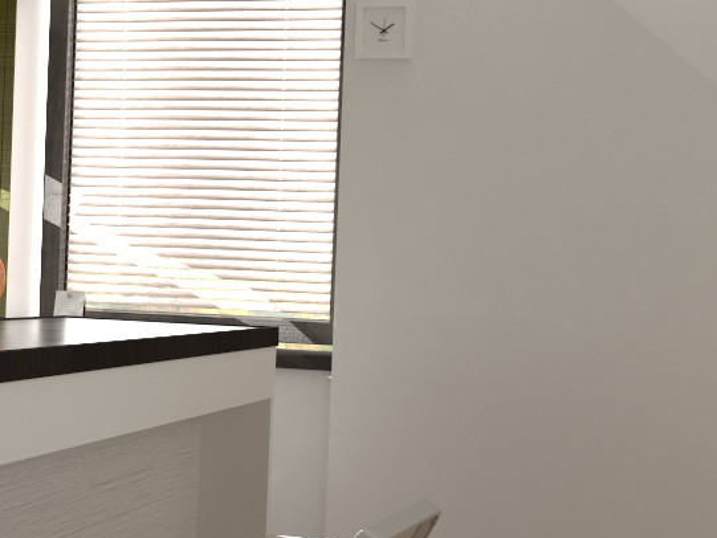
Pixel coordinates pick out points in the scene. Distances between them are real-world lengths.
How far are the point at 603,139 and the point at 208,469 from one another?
151 centimetres

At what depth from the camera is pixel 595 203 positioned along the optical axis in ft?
11.5

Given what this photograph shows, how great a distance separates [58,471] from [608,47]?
79.0 inches

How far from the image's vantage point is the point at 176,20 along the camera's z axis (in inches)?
168

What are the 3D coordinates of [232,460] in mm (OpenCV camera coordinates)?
(-346, 530, 3273)

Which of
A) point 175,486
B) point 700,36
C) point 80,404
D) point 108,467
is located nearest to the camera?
point 80,404

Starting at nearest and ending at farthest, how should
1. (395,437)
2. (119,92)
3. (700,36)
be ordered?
(700,36), (395,437), (119,92)

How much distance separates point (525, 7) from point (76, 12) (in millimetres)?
1734

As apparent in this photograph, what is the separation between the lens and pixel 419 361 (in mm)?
3675

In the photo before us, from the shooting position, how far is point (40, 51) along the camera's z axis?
4.39m

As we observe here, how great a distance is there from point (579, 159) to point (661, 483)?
1.00 meters

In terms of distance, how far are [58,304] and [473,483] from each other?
1.60 meters

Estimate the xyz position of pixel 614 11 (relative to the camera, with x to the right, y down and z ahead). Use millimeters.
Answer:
(772, -777, 3511)

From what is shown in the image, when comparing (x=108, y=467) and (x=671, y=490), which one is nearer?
(x=108, y=467)

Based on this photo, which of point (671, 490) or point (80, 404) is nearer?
point (80, 404)

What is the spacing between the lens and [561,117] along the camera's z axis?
3554mm

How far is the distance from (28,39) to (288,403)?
1630 millimetres

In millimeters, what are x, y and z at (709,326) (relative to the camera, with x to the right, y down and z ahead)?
(1039, 170, 3411)

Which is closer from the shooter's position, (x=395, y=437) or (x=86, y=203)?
(x=395, y=437)

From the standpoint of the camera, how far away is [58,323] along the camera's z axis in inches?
121

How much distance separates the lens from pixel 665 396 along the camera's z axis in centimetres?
345

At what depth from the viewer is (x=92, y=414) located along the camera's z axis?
234cm

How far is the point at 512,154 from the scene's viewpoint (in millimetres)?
3597
